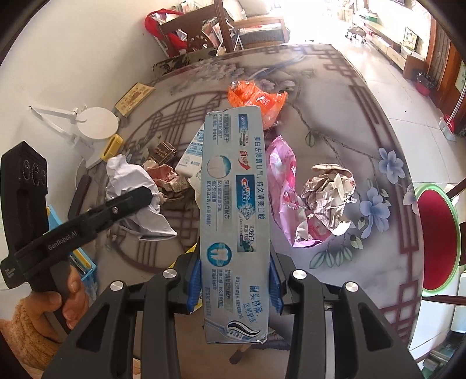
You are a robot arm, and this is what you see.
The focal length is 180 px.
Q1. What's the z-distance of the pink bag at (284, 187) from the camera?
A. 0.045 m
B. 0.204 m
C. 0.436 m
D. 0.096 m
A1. B. 0.204 m

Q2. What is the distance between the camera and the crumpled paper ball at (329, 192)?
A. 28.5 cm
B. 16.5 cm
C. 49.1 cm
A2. B. 16.5 cm

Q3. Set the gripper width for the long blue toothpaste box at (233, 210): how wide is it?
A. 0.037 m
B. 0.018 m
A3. A. 0.037 m

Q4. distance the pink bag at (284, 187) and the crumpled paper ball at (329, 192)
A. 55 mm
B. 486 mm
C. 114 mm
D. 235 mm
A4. A. 55 mm

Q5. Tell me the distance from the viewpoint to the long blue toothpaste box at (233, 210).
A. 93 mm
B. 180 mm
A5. A. 93 mm

